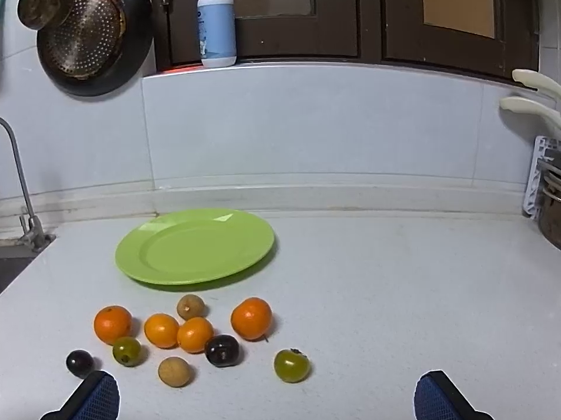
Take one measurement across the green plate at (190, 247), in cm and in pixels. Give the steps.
Real size ≈ 21.9 cm
Edge pixels: (115, 259), (273, 233)
Size in pixels = √((273 - 115)² + (259 - 233)²) = 160 px
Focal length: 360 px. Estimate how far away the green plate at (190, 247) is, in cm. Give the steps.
Depth = focal length × real size / size in pixels = 360 × 21.9 / 160 = 49.3 cm
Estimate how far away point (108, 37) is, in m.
0.445
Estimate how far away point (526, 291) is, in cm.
38.6
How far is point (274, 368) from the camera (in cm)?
29.8
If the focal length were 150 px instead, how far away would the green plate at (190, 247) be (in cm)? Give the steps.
Depth = focal length × real size / size in pixels = 150 × 21.9 / 160 = 20.5 cm
